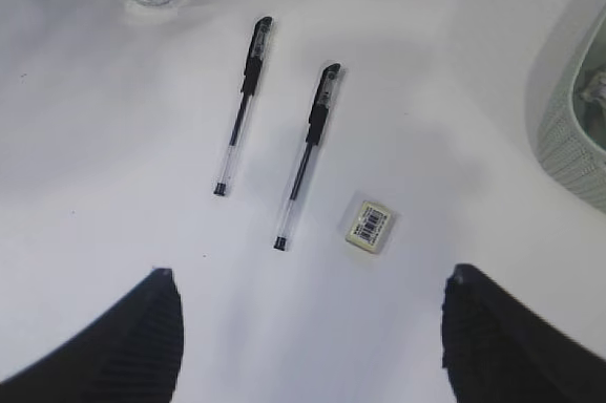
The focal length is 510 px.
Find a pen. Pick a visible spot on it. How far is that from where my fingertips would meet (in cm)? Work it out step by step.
Where the fingertips would meet: at (309, 281), depth ≈ 12.1 cm
Pen: at (256, 50), depth ≈ 40.7 cm
Forward = object depth − fingertip depth = 40.7 − 12.1 = 28.6 cm
Right of the fingertips ≈ -4.4 cm
Down from the fingertips ≈ -12.2 cm
Distance = √(forward² + right² + down²) = √(28.6² + (-4.4)² + (-12.2)²) = 31.4 cm
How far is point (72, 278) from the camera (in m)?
0.37
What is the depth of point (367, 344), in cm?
34.9
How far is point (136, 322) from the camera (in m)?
0.09
